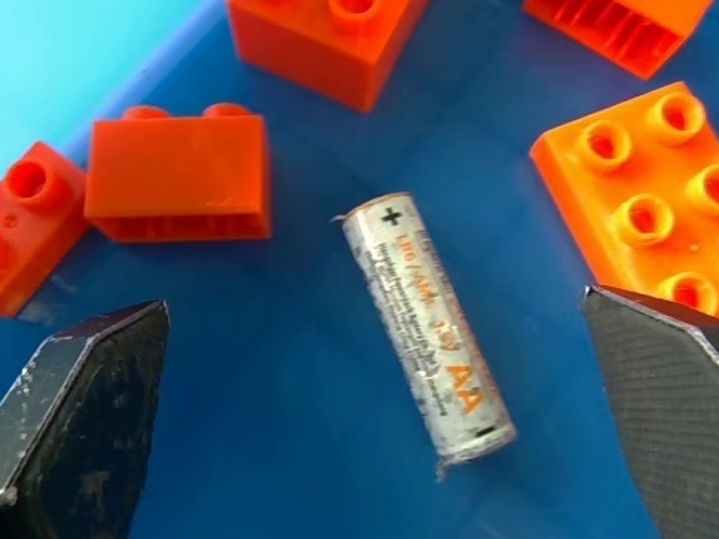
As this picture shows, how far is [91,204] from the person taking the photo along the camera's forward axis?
10.3cm

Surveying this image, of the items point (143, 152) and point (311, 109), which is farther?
point (311, 109)

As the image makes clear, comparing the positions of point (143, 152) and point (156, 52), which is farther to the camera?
point (156, 52)

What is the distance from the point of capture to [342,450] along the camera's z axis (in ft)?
0.36

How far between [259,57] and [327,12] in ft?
0.07

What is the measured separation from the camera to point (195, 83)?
12.6 centimetres

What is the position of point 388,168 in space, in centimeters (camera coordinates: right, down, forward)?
(0.6, -2.1, 12.7)

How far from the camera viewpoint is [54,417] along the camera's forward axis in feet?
0.20

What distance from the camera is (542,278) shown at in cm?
12.2

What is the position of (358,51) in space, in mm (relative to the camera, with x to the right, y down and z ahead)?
(0, -42, 113)

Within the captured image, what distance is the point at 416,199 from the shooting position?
125 mm

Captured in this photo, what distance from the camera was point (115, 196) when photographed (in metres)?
0.10

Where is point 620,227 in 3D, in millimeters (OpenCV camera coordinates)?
(49, -8, 114)

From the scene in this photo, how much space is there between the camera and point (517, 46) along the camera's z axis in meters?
0.14

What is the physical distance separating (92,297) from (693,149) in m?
0.12

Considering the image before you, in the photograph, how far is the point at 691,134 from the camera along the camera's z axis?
118 millimetres

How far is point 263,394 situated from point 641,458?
0.06 metres

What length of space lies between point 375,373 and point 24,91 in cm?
9.8

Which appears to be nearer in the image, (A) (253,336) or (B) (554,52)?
(A) (253,336)

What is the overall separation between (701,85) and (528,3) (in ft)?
0.14

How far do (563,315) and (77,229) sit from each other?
3.88 inches
